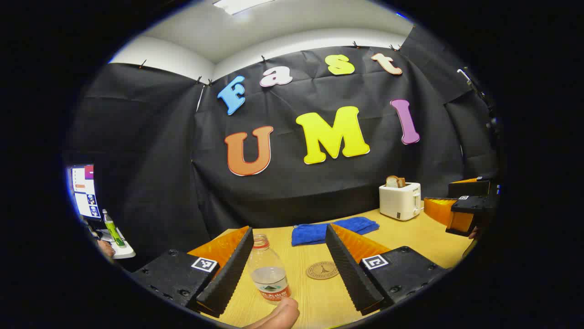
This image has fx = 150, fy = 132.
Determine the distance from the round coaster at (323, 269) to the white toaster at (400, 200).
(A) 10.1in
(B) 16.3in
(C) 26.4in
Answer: B
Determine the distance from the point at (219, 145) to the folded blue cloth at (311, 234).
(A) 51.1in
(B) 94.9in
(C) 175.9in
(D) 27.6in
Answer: D
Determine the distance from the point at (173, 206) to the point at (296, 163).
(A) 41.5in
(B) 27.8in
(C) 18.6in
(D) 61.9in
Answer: B
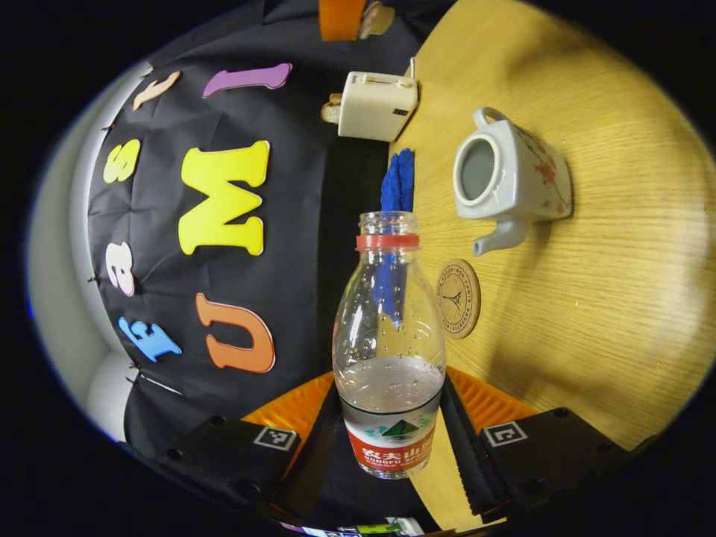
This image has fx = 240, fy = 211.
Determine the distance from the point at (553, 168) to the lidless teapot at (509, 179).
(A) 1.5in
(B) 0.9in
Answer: A
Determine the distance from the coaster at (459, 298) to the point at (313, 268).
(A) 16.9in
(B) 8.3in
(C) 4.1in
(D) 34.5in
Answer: A
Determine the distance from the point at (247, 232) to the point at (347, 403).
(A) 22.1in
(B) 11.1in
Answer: A
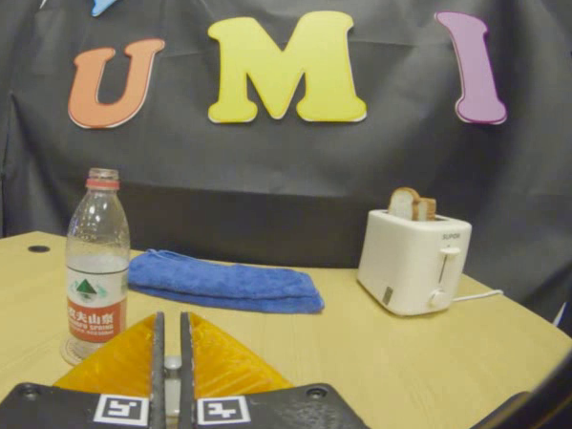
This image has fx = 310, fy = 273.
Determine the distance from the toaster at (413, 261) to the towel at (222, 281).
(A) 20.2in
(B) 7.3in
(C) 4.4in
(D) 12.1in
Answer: D
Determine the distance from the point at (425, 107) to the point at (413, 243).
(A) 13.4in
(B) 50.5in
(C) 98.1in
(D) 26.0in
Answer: A
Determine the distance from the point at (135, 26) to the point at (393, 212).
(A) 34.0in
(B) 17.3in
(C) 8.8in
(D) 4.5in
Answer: A
